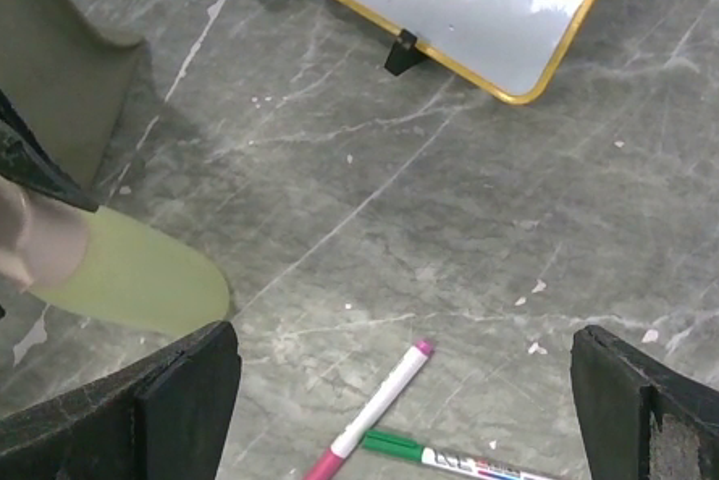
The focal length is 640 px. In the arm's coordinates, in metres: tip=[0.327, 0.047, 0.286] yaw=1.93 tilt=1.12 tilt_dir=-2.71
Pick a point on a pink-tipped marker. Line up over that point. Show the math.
Pink-tipped marker: at (419, 353)
Where the gripper would land: (485, 381)
Offset right in the picture ≈ -0.042 m
Offset up in the picture ≈ 0.018 m
Picture right, in the arm's axes = (cos(yaw), sin(yaw)) = (cos(1.93), sin(1.93)) = (-0.352, 0.936)
Picture up, in the arm's axes = (-sin(yaw), cos(yaw)) = (-0.936, -0.352)
Move = offset right · picture right + offset up · picture up = -0.042 · (-0.352, 0.936) + 0.018 · (-0.936, -0.352) = (-0.002, -0.046) m
New position = tip + move = (0.327, 0.047) + (-0.002, -0.046) = (0.325, 0.001) m
Length of the move = √((-0.002)² + (-0.046)²) = 0.046 m
Already lined up (within 0.02 m)? 0.046 ≥ 0.02, so no
